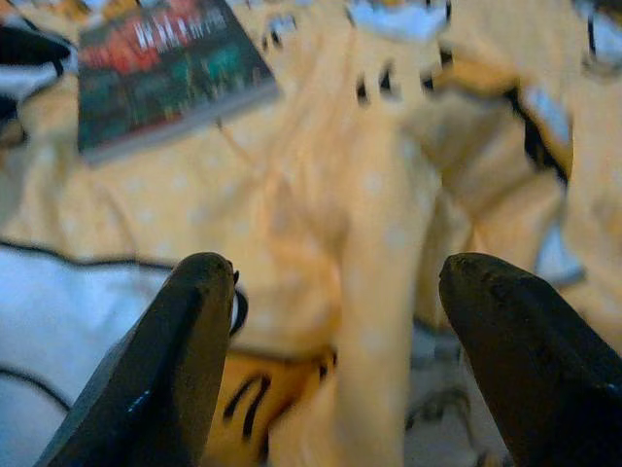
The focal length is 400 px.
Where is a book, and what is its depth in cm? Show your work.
Pixel: (169, 67)
Edge pixels: (79, 102), (248, 37)
Size in the image = sqrt((248 - 79)^2 + (102 - 37)^2) = 181 px
Actual size: about 14.0 cm
Depth = focal length * actual size / size in the image = 400 * 14.0 / 181 = 30.9 cm
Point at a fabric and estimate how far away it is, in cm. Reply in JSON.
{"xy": [337, 197], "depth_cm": 20.1}
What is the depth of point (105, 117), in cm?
28.5
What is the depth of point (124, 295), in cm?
23.3
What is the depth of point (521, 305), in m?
0.072
